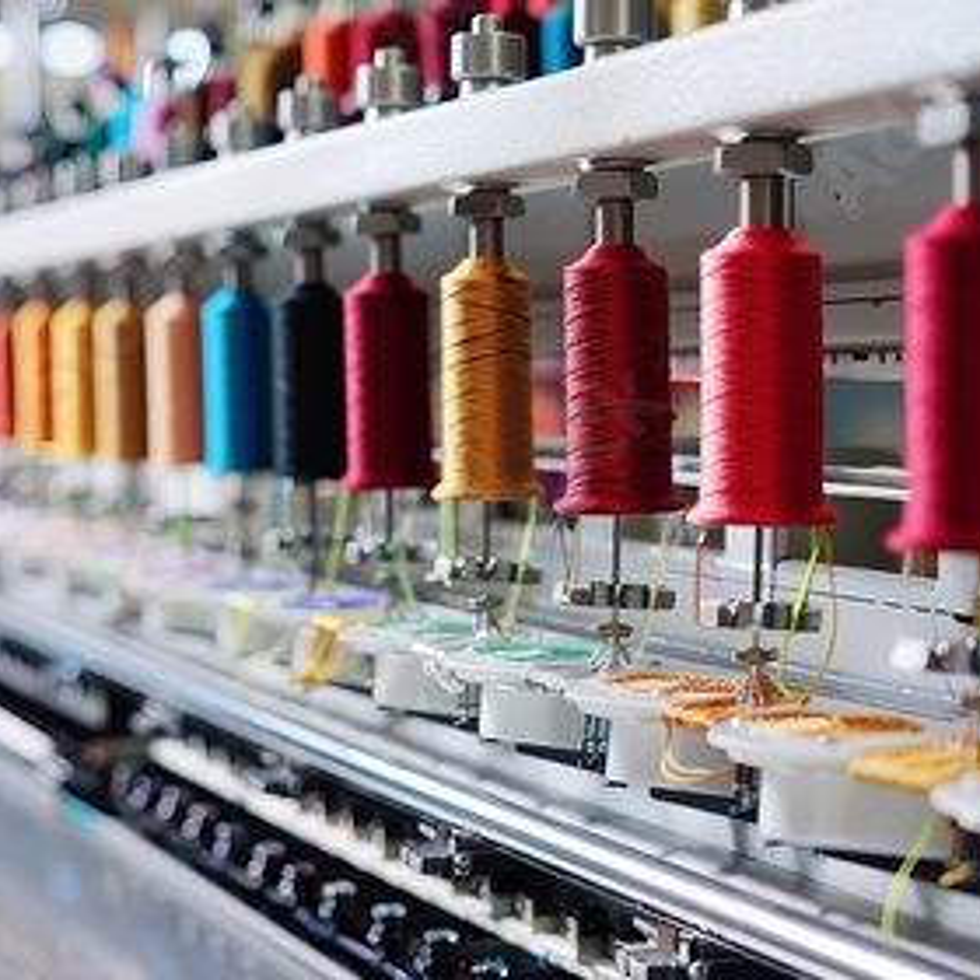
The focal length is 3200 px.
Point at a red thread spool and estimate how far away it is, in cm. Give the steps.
Location: (978, 383)
Opposite edges: (978, 204), (978, 551)
Apparent span = 551 - 204 = 347 px
Actual span ≈ 10.8 cm
Distance = focal length · actual span / apparent span = 3200 · 10.8 / 347 = 99.6 cm
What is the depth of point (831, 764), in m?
1.117
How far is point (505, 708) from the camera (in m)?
1.383
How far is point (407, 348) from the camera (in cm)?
145.7
